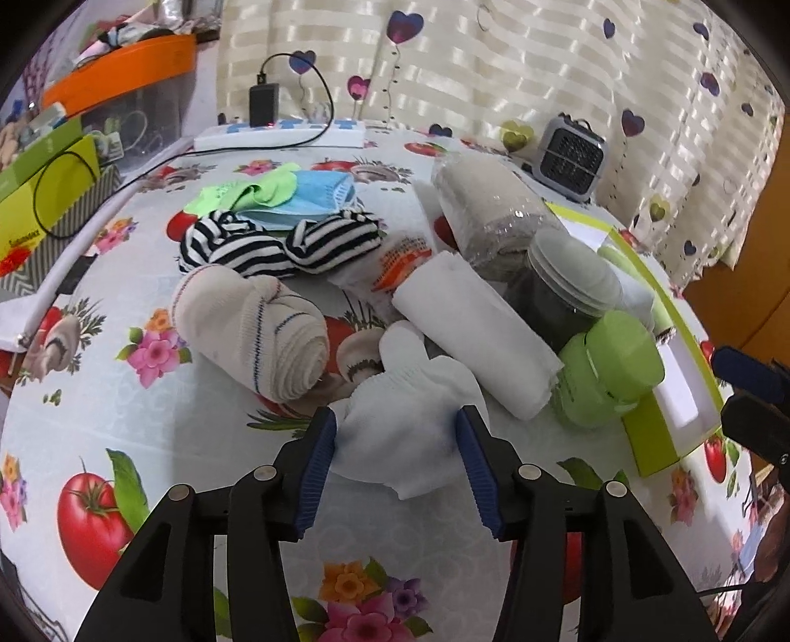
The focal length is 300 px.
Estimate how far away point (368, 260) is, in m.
0.178
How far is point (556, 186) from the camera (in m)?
0.428
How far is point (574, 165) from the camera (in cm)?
38.4
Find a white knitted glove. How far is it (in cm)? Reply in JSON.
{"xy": [400, 420], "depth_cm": 10.8}
